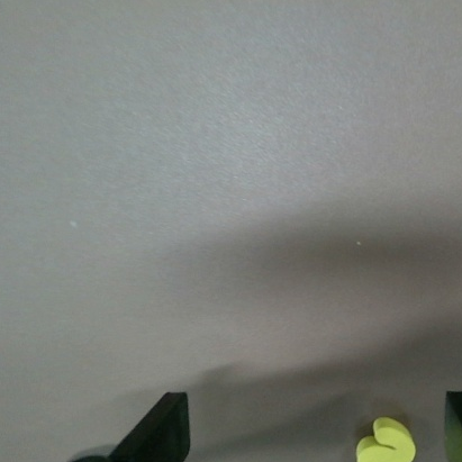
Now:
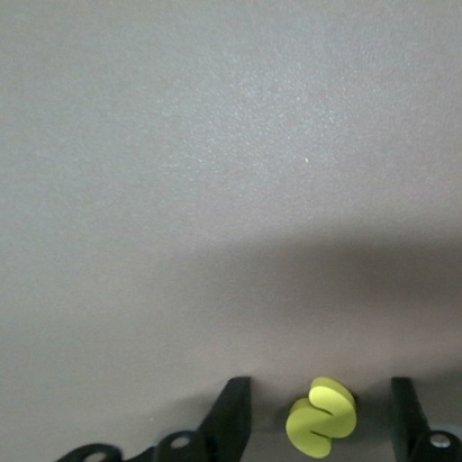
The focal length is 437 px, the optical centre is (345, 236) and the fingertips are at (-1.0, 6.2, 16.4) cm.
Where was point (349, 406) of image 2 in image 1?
[409, 441]
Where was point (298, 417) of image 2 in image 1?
[367, 453]
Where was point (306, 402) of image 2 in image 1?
[372, 440]
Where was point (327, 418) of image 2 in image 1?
[391, 452]
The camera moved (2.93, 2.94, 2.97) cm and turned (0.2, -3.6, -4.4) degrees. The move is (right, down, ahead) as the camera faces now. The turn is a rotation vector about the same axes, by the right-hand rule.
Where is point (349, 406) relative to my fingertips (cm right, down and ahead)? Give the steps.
Match in image 1: (409, 441)
Lens distortion: small
With the camera's turn undone = (409, 441) rotated by (-0.2, 3.6, 4.4) degrees = (421, 450)
Parallax in x = 421 - 349 = 72 px
Pixels from centre = 421 - 345 = 76 px
Depth = (focal length × move right - pixels from centre × move ahead) / parallax = (437 × 2.93 - 76 × 2.97) / 72 = (1280.41 - 225.72) / 72 = 1054.69 / 72 = 14.6 cm
Right of the camera = (x - centre x) × depth / focal length = (349 - 345) × 14.6 / 437 = 0.1 cm
Down from the camera = (y - centre y) × depth / focal length = (406 - 236) × 14.6 / 437 = 5.7 cm
From the fingertips = (right, down, depth) - fingertips = (0.1, 5.7, 14.6) - (-1.0, 6.2, 16.4) = (1.1, -0.5, -1.8) cm
Would the fingertips close on that exact spot? yes
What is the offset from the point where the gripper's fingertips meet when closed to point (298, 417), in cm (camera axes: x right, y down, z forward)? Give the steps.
Match in image 1: (367, 453)
Lens distortion: small
With the camera's turn undone = (367, 453) rotated by (-0.2, 3.6, 4.4) degrees = (378, 458)
Parallax in x = 378 - 298 = 80 px
Pixels from centre = 378 - 345 = 33 px
Depth = (focal length × move right - pixels from centre × move ahead) / parallax = (437 × 2.93 - 33 × 2.97) / 80 = (1280.41 - 98.01) / 80 = 1182.4 / 80 = 14.8 cm
Right of the camera = (x - centre x) × depth / focal length = (298 - 345) × 14.8 / 437 = -1.6 cm
Down from the camera = (y - centre y) × depth / focal length = (417 - 236) × 14.8 / 437 = 6.1 cm
From the fingertips = (right, down, depth) - fingertips = (-1.6, 6.1, 14.8) - (-1.0, 6.2, 16.4) = (-0.6, -0.1, -1.6) cm
Would the fingertips close on that exact spot? yes
